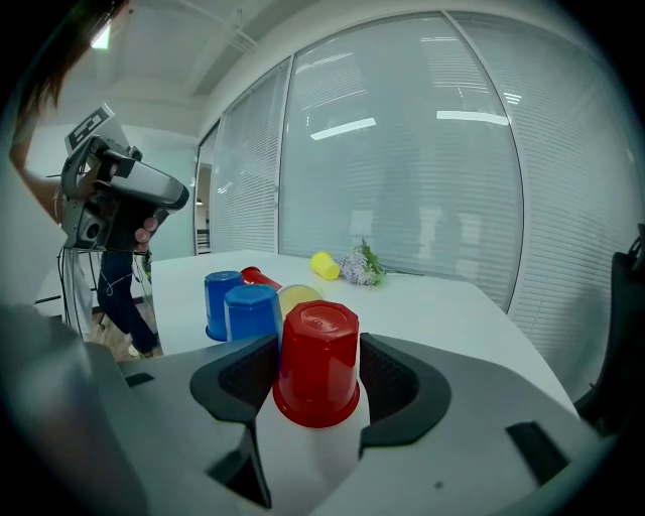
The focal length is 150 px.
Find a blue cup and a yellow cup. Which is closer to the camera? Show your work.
Blue cup: at (218, 283), depth ≈ 15.2 cm
Yellow cup: at (324, 264), depth ≈ 41.3 cm
Comparison: 15.2 < 41.3
Closer: blue cup
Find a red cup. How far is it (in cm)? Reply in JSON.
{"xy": [316, 393], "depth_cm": 6.8}
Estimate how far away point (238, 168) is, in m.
1.04
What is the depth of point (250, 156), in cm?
94.0
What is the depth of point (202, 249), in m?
2.13
